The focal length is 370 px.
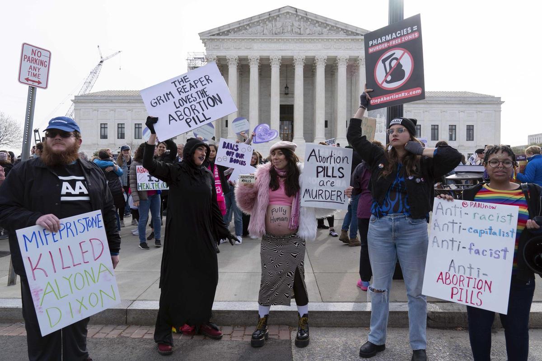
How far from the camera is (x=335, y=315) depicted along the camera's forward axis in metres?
4.20

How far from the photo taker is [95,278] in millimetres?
2869

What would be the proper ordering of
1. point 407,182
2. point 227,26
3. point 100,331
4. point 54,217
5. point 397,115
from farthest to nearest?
point 227,26
point 397,115
point 100,331
point 407,182
point 54,217

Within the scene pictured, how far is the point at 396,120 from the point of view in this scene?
3.38 meters

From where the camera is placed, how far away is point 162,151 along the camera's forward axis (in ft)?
23.2

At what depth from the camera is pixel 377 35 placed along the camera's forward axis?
443 centimetres

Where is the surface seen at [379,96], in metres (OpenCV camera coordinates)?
(1.24, -0.96, 4.19)

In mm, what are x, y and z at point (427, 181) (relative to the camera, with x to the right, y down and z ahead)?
(1412, 6, 3307)

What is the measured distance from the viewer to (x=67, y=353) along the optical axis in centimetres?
274

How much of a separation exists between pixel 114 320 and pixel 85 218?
1.98 meters

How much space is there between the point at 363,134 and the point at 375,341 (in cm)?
416

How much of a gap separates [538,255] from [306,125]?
44.2m

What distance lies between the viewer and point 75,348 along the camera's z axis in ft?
9.12

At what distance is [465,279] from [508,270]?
0.34m

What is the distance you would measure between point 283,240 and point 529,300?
210 cm

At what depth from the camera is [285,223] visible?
146 inches

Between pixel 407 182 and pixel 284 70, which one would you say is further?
pixel 284 70

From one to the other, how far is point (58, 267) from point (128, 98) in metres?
53.5

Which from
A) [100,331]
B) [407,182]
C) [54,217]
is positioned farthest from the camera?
[100,331]

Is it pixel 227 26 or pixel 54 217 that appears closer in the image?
pixel 54 217

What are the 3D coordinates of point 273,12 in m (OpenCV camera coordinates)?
(0.34, -19.46, 42.50)

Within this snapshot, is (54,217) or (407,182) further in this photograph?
(407,182)

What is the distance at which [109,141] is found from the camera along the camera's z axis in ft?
171
